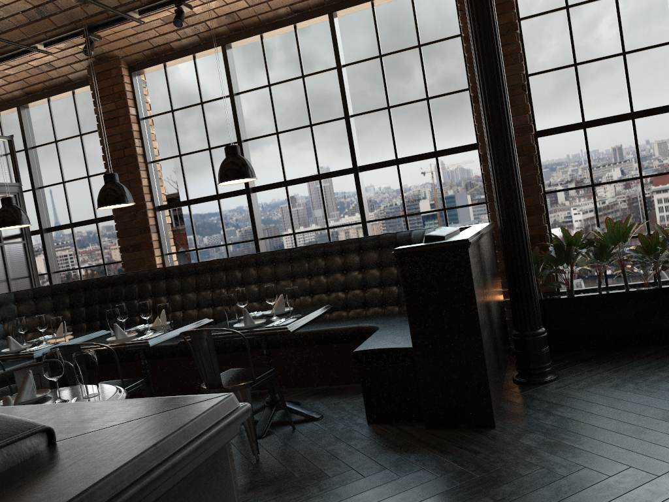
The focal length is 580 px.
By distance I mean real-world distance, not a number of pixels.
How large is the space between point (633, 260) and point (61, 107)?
21.2 feet

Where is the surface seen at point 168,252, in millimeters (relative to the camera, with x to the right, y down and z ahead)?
(-1922, 19, 6723)

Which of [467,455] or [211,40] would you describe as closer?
[467,455]

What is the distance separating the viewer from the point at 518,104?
16.8 feet

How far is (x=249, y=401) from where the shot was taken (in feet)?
12.0

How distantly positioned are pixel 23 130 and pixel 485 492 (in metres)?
6.88

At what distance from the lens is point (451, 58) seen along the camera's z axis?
5465 mm

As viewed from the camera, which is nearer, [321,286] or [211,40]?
[321,286]

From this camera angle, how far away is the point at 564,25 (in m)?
5.12

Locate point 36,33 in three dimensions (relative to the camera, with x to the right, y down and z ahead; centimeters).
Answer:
(-275, -200, 534)

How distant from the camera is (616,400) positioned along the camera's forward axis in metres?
3.60

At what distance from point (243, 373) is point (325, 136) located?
288 centimetres

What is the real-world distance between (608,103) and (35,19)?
5133mm

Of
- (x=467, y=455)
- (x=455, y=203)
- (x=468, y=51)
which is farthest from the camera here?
(x=455, y=203)

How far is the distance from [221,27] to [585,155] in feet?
12.5

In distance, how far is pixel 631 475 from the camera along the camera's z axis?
267 cm

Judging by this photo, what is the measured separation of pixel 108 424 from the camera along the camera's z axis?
2.45 feet

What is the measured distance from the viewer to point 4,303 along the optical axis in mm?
6194

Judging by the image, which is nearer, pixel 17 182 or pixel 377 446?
pixel 377 446

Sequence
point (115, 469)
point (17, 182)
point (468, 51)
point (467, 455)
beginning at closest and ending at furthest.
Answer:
point (115, 469) < point (467, 455) < point (468, 51) < point (17, 182)

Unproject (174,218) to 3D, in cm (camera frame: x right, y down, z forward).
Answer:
(-184, -37, 665)

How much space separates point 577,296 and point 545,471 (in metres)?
2.25

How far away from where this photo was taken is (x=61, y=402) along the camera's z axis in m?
2.64
